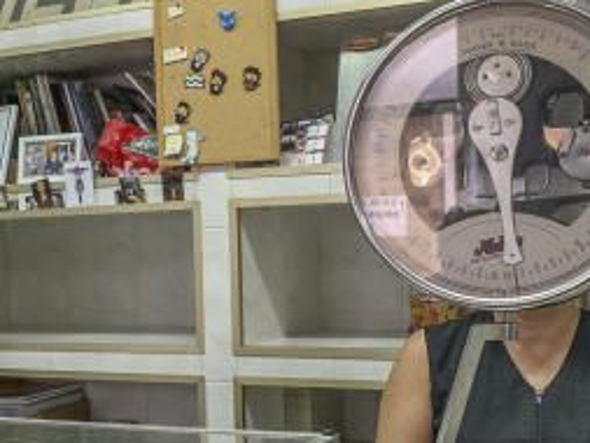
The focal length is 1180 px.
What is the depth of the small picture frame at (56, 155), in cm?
343.9
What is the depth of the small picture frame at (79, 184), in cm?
331.4
